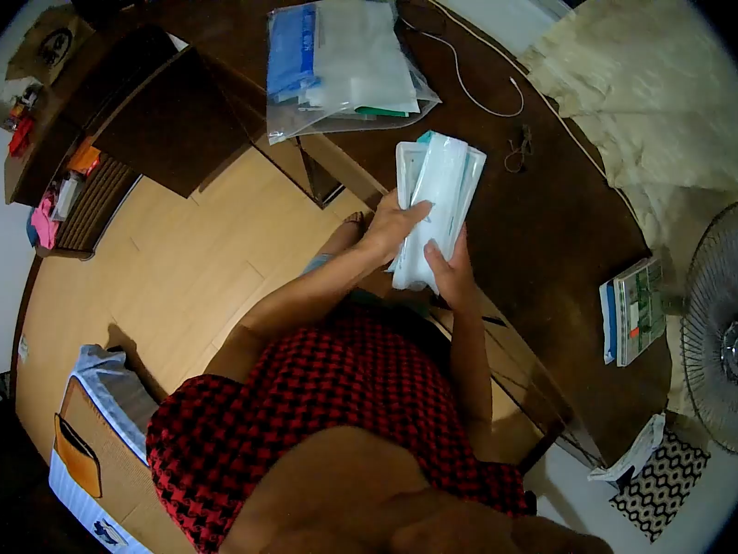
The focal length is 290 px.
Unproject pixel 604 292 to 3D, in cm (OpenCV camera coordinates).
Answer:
(55.3, 3.1, 49.8)

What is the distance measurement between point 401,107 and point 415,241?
0.241 meters

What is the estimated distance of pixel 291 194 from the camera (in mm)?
1117

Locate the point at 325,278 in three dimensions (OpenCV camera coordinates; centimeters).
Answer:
(-5.6, 0.2, 36.5)

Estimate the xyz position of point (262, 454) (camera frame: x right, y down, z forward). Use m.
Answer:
(-0.078, 0.132, 0.172)

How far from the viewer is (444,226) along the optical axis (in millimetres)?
387

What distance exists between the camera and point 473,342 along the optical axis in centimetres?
37.8

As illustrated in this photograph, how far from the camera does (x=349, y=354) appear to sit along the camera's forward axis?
1.024 ft

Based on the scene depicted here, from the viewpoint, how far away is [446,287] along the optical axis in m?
0.377

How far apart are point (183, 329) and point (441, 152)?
1323 mm

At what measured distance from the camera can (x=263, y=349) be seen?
298 mm

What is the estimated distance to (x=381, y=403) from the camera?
274 mm

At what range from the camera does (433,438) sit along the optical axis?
24.5cm

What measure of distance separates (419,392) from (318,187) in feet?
3.144

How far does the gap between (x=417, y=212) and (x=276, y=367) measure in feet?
0.846

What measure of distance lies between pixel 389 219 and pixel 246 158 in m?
1.026

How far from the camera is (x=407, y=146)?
0.339m
